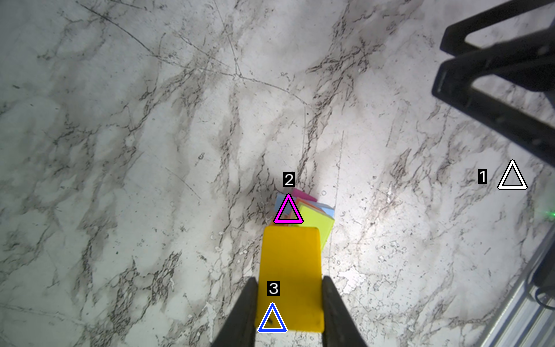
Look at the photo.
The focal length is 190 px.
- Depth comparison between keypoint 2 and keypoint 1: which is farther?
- keypoint 1
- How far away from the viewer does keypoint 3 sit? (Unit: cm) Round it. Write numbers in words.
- eight centimetres
